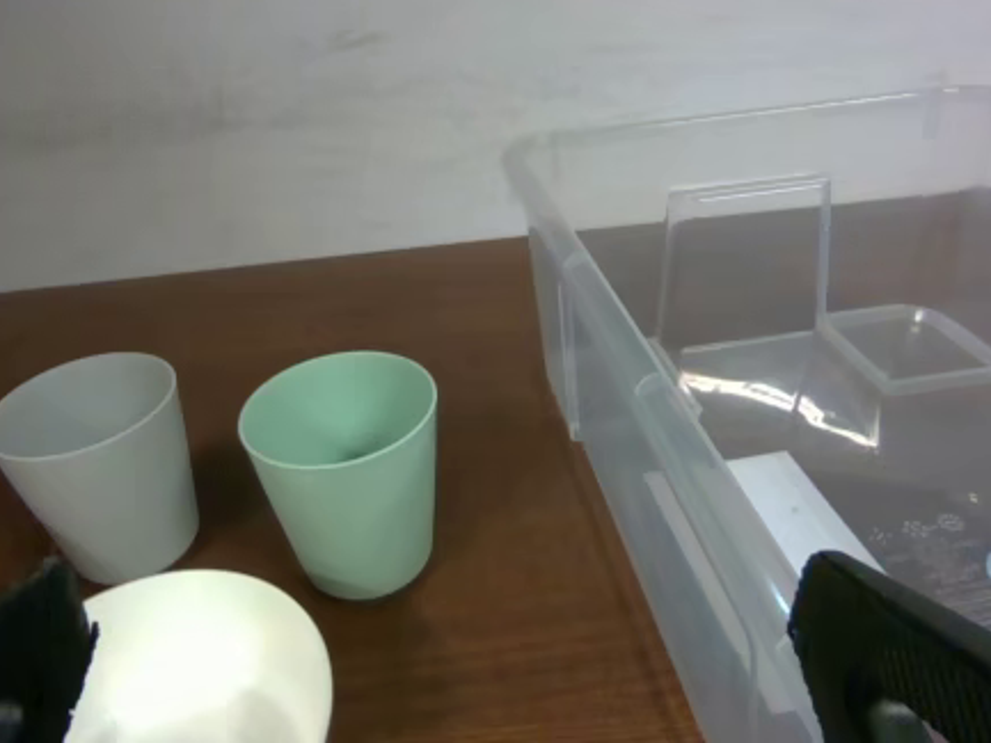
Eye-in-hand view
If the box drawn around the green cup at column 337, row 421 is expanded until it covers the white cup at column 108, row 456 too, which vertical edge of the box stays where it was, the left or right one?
Right
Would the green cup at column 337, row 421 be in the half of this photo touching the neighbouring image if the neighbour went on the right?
No
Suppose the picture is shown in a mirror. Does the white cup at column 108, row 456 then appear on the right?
Yes
